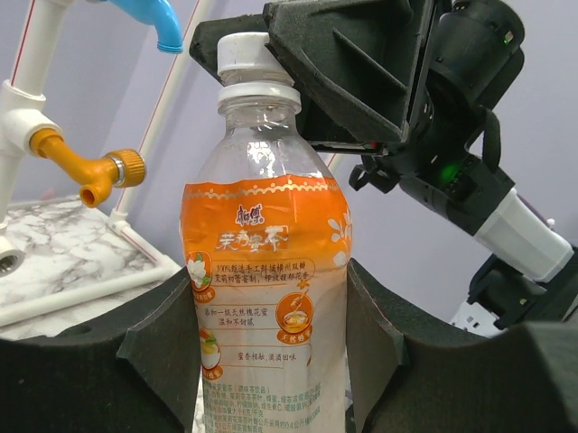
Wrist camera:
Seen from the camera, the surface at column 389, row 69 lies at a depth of 165 mm.
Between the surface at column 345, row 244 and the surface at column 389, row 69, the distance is 96 mm.
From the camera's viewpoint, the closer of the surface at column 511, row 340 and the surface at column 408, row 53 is the surface at column 511, row 340.
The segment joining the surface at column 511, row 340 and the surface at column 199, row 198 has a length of 95 mm.
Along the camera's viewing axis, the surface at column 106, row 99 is 793 mm out.
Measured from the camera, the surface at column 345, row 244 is 118 mm away.
